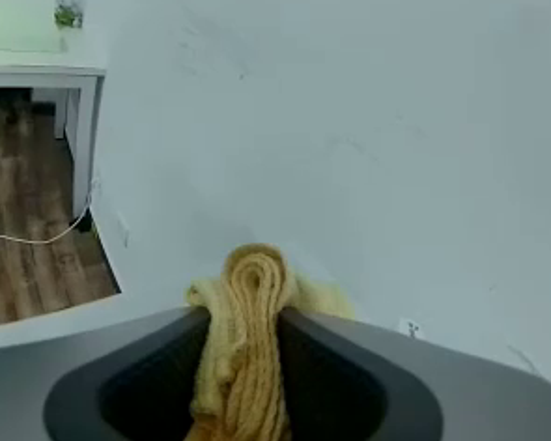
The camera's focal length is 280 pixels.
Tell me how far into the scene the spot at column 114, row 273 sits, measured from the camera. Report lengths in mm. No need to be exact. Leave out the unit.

1006

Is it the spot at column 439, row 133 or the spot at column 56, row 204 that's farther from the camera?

spot at column 56, row 204

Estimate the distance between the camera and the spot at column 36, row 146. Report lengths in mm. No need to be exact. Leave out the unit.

1339

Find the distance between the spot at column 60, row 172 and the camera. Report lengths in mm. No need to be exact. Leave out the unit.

1320

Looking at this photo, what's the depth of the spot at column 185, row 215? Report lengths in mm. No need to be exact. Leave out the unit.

544

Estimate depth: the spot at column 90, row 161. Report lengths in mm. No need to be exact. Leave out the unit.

1025

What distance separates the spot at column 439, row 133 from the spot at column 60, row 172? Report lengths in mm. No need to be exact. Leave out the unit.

1753

